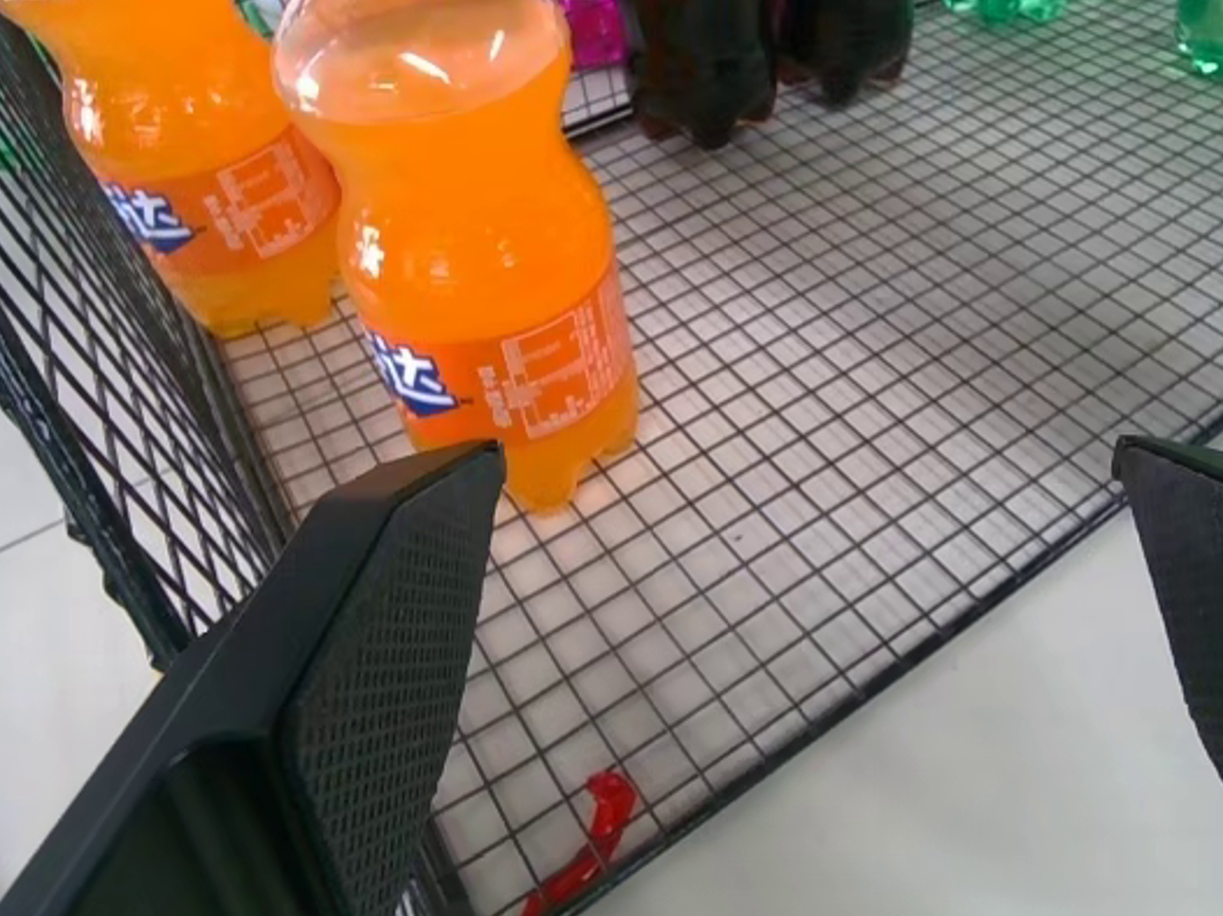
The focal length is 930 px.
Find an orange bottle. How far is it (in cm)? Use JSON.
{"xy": [224, 196], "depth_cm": 26.8}
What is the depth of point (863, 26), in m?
0.366
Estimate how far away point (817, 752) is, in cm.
19.7
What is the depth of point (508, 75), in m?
0.176
